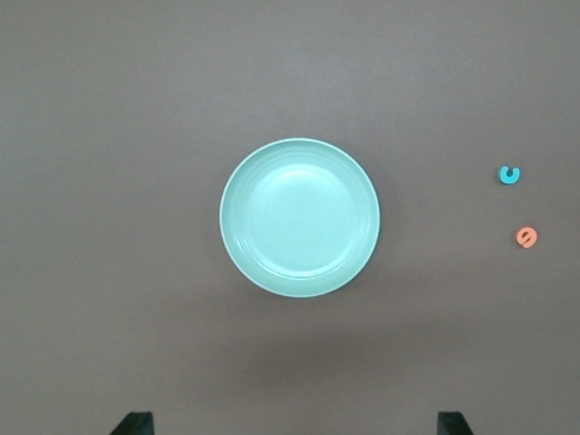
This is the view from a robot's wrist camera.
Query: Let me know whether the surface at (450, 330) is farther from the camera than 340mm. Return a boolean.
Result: true
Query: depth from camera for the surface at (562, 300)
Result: The surface at (562, 300) has a depth from the camera of 603mm.
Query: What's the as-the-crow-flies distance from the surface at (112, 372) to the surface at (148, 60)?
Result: The surface at (112, 372) and the surface at (148, 60) are 412mm apart.
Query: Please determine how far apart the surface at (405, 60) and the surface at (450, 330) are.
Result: From the surface at (405, 60) to the surface at (450, 330) it is 352mm.
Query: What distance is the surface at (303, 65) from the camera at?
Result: The distance from the camera to the surface at (303, 65) is 598mm.
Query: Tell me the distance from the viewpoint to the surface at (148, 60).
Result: The surface at (148, 60) sits 612mm from the camera.
